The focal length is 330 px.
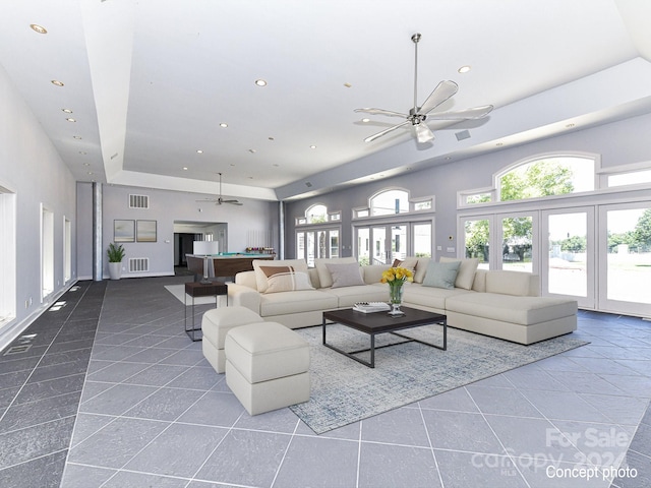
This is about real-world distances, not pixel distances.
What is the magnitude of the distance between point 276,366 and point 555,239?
616 cm

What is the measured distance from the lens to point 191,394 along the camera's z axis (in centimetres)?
257

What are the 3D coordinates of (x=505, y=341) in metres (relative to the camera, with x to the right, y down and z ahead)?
(2.14, 1.16, 3.96)

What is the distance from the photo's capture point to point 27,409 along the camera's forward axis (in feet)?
7.72

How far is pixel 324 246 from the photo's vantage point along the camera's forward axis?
41.0ft

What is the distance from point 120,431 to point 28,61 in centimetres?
391

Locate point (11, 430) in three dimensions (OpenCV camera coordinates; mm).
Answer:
(-1968, 1171, 2082)

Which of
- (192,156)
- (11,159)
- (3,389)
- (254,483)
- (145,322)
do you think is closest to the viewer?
(254,483)

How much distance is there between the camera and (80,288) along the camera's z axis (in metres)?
8.77

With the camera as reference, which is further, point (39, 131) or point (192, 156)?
point (192, 156)

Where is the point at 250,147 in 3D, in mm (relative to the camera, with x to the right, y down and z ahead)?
(-1844, -2371, 8188)

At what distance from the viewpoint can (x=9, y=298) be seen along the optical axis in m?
4.29

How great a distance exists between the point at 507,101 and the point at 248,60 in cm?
426

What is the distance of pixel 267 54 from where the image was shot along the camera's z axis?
4.12 metres

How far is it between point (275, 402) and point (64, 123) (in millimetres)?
5799

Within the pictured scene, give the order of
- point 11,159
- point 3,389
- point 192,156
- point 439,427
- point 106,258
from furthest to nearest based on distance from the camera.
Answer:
point 106,258, point 192,156, point 11,159, point 3,389, point 439,427

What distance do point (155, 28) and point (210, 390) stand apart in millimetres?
3756

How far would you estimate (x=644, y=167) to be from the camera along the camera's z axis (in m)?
5.05

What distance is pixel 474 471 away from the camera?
1.72 metres

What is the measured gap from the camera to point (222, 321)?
119 inches

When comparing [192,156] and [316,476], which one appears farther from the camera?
[192,156]

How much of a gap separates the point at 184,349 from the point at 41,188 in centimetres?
431

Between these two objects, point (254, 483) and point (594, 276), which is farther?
point (594, 276)
